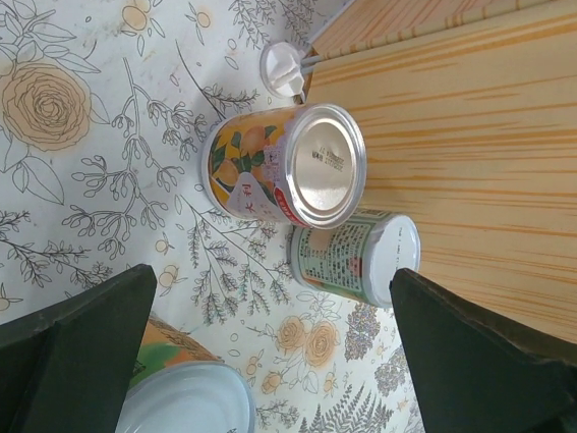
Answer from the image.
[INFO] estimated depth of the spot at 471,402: 8.7 cm
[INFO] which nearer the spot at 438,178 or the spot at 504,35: the spot at 504,35
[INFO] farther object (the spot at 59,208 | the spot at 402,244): the spot at 402,244
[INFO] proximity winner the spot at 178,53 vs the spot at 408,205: the spot at 178,53
